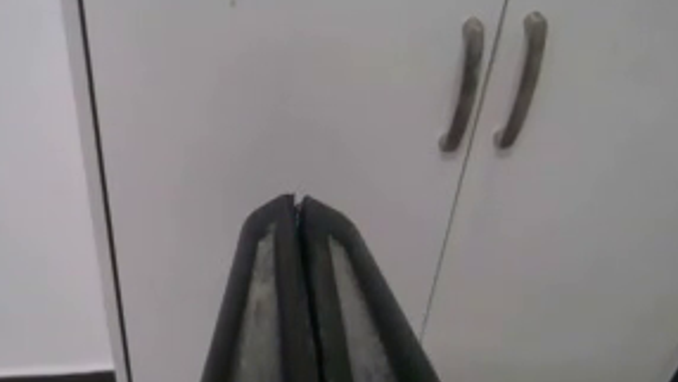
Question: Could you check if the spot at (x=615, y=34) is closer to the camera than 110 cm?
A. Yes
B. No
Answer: A.

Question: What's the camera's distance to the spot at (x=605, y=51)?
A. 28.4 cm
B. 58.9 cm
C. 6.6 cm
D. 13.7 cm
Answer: B.

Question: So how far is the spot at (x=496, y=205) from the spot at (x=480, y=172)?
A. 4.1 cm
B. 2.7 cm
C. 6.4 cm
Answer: A.

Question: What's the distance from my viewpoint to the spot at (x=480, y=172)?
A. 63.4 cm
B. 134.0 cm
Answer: A.

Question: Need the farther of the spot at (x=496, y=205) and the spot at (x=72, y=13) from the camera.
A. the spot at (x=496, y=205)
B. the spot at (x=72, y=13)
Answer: A.

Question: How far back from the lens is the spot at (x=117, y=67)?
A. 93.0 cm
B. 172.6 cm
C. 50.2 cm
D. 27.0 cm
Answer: C.

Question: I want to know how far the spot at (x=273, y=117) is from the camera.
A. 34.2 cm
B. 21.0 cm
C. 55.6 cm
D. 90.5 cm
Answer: C.

